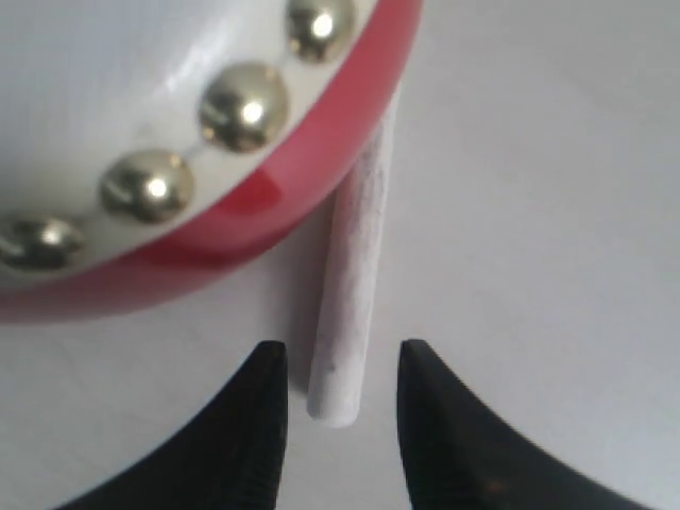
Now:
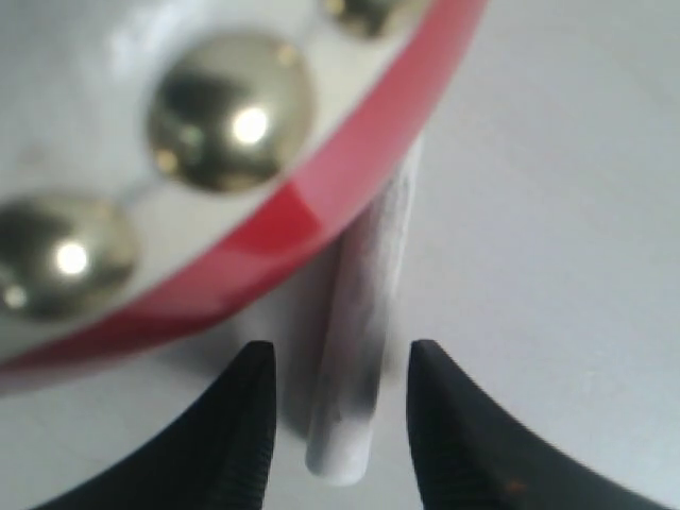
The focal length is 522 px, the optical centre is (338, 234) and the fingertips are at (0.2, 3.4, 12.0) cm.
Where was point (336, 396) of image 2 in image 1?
[330, 350]
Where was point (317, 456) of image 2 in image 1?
[316, 401]
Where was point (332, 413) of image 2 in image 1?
[327, 365]
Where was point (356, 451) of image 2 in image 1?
[349, 395]
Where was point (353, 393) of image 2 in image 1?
[345, 348]
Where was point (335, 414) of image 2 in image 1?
[330, 366]
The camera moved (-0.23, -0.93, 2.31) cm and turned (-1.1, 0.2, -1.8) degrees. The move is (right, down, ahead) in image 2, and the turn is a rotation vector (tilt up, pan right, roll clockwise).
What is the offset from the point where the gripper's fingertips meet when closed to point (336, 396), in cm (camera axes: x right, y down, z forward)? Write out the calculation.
Same point in image 1: (330, 350)
Lens distortion: small
With the camera's turn undone = (330, 350) rotated by (1.1, -0.2, 1.8) degrees = (325, 339)
Parallax in y = 339 - 396 = -57 px
Pixels from centre = 339 - 234 = 105 px
Depth = (focal length * move down - pixels from centre * move ahead) / parallax = (522 * (-0.93) - 105 * 2.31) / (-57) = (-485.46 - 242.55) / (-57) = -728.01 / (-57) = 12.8 cm
Right of the camera = (x - centre x) * depth / focal length = (336 - 338) * 12.8 / 522 = 0.0 cm
Down from the camera = (y - centre y) * depth / focal length = (396 - 234) * 12.8 / 522 = 4.0 cm
From the fingertips = (right, down, depth) - fingertips = (0.0, 4.0, 12.8) - (0.2, 3.4, 12.0) = (-0.2, 0.6, 0.8) cm
Between the fingers? maybe
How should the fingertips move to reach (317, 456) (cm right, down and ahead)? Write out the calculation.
Same point in image 1: (316, 401)
Lens distortion: small
With the camera's turn undone = (316, 401) rotated by (1.1, -0.2, 1.8) degrees = (309, 389)
Parallax in y = 389 - 456 = -67 px
Pixels from centre = 389 - 234 = 155 px
Depth = (focal length * move down - pixels from centre * move ahead) / parallax = (522 * (-0.93) - 155 * 2.31) / (-67) = (-485.46 - 358.05) / (-67) = -843.51 / (-67) = 12.6 cm
Right of the camera = (x - centre x) * depth / focal length = (317 - 338) * 12.6 / 522 = -0.5 cm
Down from the camera = (y - centre y) * depth / focal length = (456 - 234) * 12.6 / 522 = 5.4 cm
From the fingertips = (right, down, depth) - fingertips = (-0.5, 5.4, 12.6) - (0.2, 3.4, 12.0) = (-0.7, 2.0, 0.6) cm
Between the fingers? no
